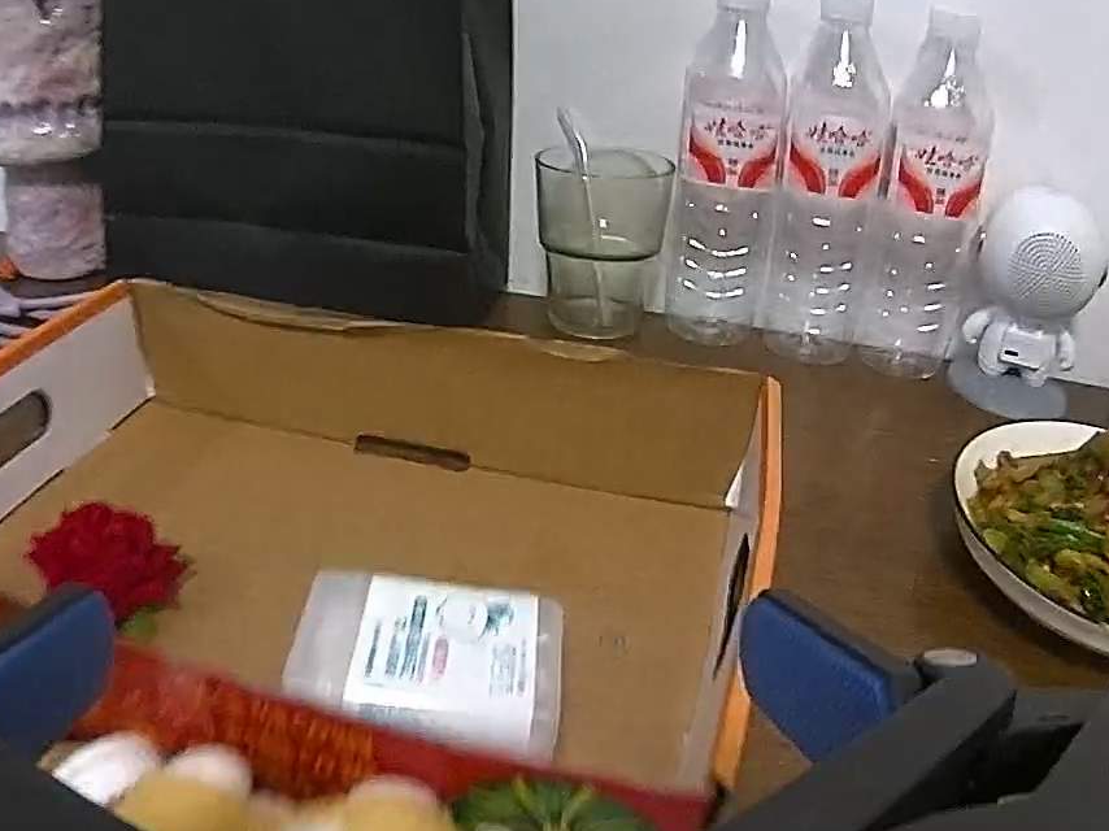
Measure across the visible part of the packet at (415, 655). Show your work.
Real size ≈ 8.6 cm
Edges: (295, 635), (561, 680)
Size in the image = √((561 - 295)² + (680 - 635)²) = 270 px
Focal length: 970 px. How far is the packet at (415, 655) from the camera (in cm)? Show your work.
Distance from the camera = focal length · real size / size in the image = 970 · 8.6 / 270 = 30.9 cm
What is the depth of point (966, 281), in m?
0.536
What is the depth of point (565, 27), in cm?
59.7
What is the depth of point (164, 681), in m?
0.256
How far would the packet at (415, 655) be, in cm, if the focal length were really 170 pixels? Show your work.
Distance from the camera = focal length · real size / size in the image = 170 · 8.6 / 270 = 5.4 cm
